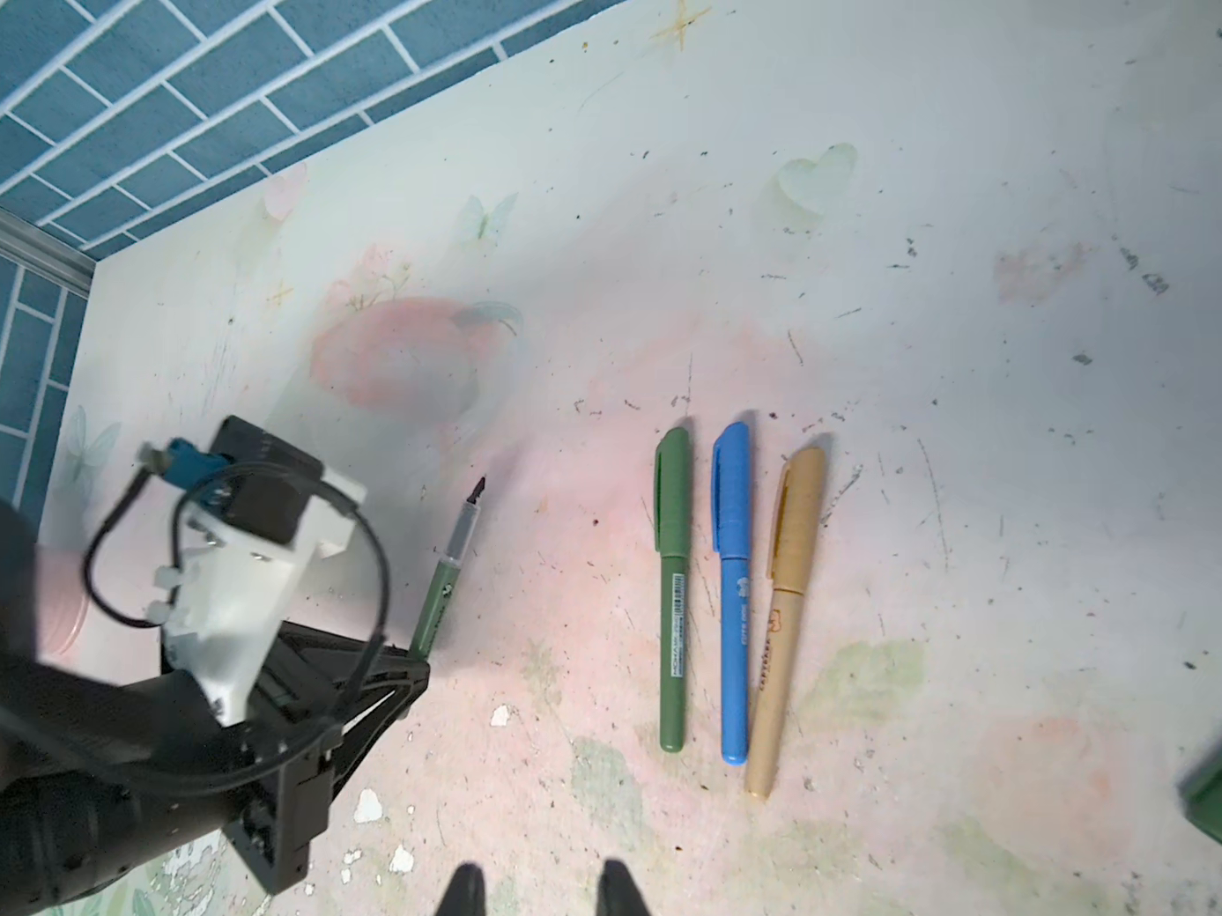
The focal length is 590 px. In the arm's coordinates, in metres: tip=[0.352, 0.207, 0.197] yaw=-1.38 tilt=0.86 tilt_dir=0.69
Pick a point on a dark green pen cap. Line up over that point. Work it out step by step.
Dark green pen cap: at (672, 468)
Spot straight below the gripper: (744, 787)
Gap right in the picture ≈ -0.019 m
Gap up in the picture ≈ 0.132 m
Picture right, in the arm's axes = (cos(yaw), sin(yaw)) = (cos(-1.38), sin(-1.38)) = (0.190, -0.982)
Picture up, in the arm's axes = (-sin(yaw), cos(yaw)) = (0.982, 0.190)
Move = gap right × picture right + gap up × picture up = -0.019 × (0.190, -0.982) + 0.132 × (0.982, 0.190) = (0.126, 0.044) m
Target = tip + move = (0.352, 0.207) + (0.126, 0.044) = (0.478, 0.251) m
Distance to move = √(0.126² + 0.044²) = 0.133 m
Lined up before moving (within 0.02 m)? 0.133 ≥ 0.02, so no
